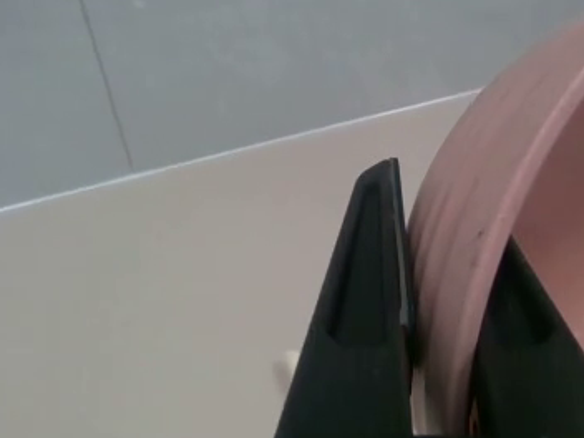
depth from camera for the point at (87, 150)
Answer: roughly 22.2in
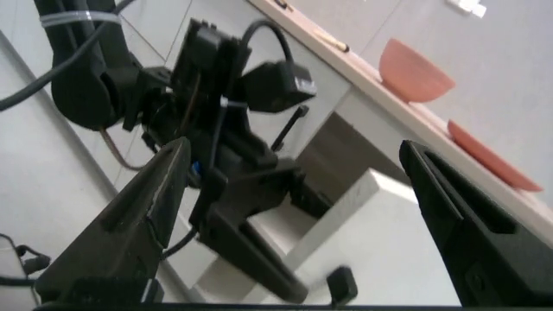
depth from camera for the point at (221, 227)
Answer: roughly 6.6in
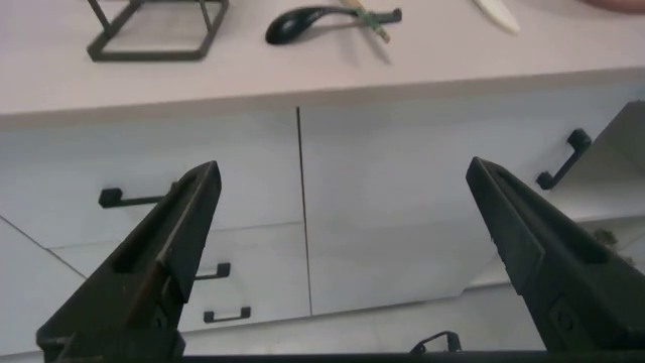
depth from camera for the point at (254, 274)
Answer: roughly 22.4in
